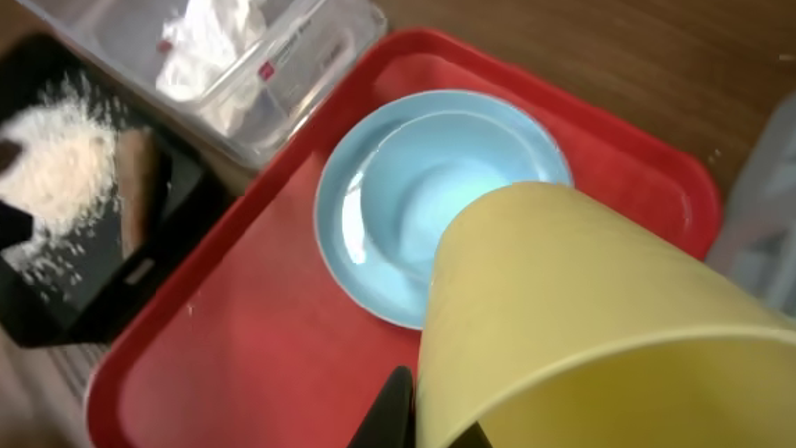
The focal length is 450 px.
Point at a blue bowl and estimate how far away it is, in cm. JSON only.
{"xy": [446, 145], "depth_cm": 35.3}
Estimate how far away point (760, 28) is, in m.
0.359
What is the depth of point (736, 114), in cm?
33.7
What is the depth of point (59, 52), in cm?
43.7
